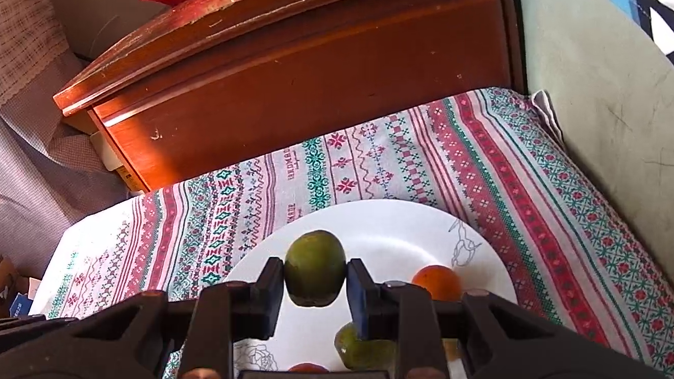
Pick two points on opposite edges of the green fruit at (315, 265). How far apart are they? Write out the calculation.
Actual size: about 2.9 cm
Edge pixels: (315, 230), (315, 306)
Size in the image = 306 - 230 = 76 px
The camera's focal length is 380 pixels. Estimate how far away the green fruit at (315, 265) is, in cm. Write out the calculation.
Distance = focal length * actual size / size in the image = 380 * 2.9 / 76 = 14.5 cm
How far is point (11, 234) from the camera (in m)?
0.511
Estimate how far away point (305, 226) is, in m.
0.283
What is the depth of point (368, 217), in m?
0.270
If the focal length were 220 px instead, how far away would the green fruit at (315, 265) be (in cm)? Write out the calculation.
Distance = focal length * actual size / size in the image = 220 * 2.9 / 76 = 8.4 cm
